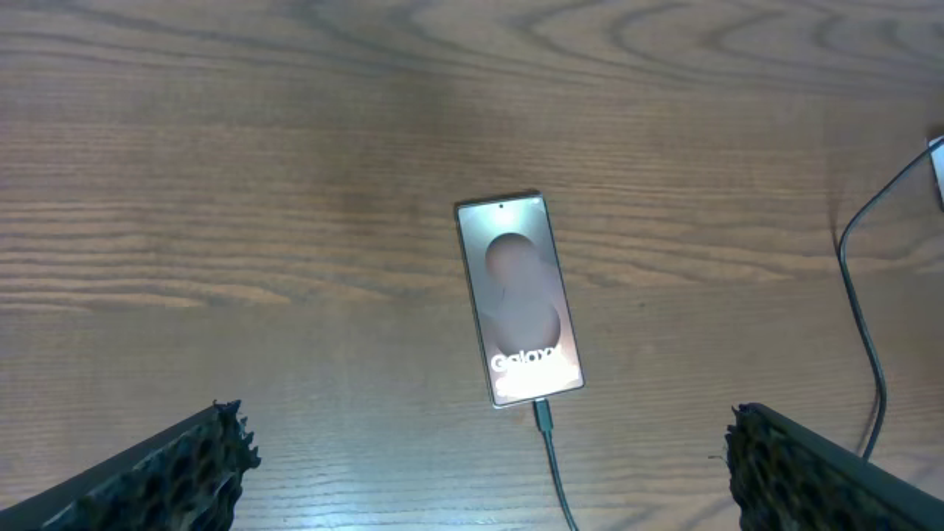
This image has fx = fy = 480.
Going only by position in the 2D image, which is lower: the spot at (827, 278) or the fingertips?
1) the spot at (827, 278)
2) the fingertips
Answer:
2
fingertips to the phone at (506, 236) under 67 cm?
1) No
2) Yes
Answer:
2
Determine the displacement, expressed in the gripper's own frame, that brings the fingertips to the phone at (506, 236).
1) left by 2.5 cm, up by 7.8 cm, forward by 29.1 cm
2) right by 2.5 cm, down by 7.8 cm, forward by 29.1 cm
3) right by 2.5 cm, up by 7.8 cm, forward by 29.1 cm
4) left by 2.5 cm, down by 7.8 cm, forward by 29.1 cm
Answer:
2
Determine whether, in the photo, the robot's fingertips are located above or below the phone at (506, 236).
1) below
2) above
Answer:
1
